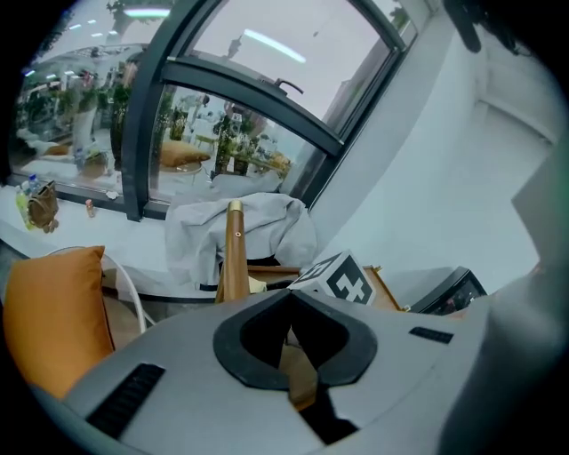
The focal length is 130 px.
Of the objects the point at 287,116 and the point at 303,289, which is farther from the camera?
the point at 287,116

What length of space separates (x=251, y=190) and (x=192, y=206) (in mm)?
339

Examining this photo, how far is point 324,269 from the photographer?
0.121 metres

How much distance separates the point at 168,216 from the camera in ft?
1.689

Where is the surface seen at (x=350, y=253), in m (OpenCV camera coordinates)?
(0.070, 0.031, 0.138)

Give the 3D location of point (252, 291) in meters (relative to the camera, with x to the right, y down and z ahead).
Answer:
(-0.062, 0.120, 0.222)

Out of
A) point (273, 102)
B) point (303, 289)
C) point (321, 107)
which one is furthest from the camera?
point (321, 107)

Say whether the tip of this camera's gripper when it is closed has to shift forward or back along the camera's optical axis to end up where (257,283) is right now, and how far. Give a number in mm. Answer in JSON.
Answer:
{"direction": "forward", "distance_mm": 125}

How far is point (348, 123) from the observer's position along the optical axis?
0.551 metres

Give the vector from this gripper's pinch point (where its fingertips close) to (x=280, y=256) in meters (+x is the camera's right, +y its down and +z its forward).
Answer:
(-0.035, 0.077, 0.442)

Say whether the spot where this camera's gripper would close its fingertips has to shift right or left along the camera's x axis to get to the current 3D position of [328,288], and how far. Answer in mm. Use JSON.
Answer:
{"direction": "right", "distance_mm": 26}

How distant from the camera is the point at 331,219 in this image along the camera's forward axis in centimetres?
68.0

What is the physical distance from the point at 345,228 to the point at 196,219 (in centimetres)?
70.1

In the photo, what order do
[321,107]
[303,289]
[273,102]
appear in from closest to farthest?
[303,289] → [273,102] → [321,107]

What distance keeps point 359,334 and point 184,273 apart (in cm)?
59.2

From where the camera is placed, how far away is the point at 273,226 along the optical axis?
1.938ft

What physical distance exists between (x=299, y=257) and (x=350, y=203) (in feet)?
1.152

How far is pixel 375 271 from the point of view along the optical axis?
1.832ft

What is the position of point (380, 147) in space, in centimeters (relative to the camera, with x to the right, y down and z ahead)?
(42.0, -34.6, 47.8)

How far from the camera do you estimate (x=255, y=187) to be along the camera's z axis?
0.789 m

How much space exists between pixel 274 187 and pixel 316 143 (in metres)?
0.396

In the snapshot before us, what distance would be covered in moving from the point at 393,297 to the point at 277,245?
1.826 ft

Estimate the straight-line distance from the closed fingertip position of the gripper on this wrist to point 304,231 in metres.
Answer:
0.483

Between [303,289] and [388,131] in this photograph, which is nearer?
[303,289]

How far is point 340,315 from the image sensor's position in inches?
2.54

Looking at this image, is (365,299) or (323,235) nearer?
(365,299)

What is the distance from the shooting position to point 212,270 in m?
0.457
